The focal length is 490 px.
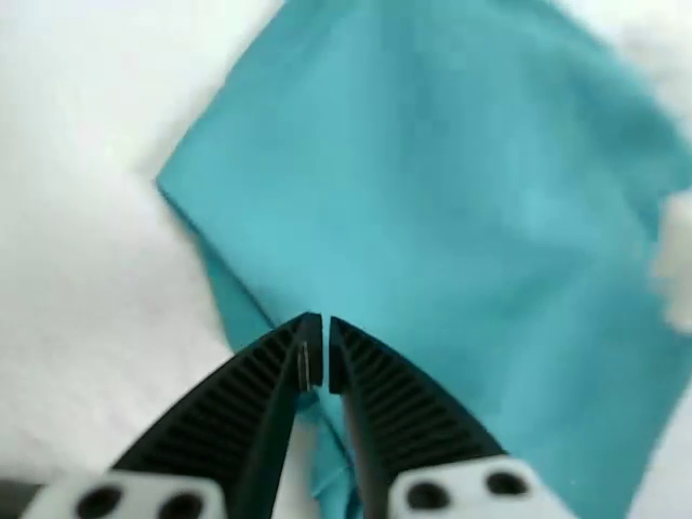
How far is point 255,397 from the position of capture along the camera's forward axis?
0.323 feet

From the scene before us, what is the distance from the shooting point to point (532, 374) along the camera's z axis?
0.177m

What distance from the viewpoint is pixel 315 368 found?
0.124 metres

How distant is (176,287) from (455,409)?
0.118 meters

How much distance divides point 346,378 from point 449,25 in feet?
0.369

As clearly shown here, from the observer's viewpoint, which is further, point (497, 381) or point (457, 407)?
point (497, 381)

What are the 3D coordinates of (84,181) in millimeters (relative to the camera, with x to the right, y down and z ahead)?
(-89, -26, 168)

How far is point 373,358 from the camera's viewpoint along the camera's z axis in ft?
0.366

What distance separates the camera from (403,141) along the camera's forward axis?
163 mm

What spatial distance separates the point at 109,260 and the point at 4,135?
53 mm

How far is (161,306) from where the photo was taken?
179 millimetres

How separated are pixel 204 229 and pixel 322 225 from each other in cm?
4.0

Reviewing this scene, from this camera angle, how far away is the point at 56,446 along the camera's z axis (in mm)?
195

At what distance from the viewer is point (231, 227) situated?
16.7 cm

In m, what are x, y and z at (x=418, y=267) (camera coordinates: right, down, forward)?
(0.026, 0.003, 0.173)

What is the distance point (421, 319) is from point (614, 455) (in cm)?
9.7

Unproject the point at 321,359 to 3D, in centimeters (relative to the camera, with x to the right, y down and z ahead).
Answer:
(-0.6, 2.6, 12.7)

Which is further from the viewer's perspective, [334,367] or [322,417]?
[322,417]

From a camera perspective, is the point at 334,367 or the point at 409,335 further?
the point at 409,335

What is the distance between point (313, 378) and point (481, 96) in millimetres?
104

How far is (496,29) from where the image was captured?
0.152 meters
